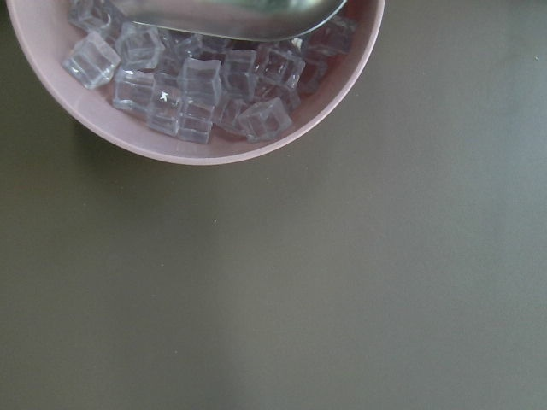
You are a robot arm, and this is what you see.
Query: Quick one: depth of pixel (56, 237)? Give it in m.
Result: About 0.306 m from the camera.
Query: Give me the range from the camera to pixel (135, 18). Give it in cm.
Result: The camera is 23.1 cm from pixel (135, 18).
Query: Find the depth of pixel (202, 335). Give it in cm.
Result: Close to 31.3 cm.
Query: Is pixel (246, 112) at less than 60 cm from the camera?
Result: yes
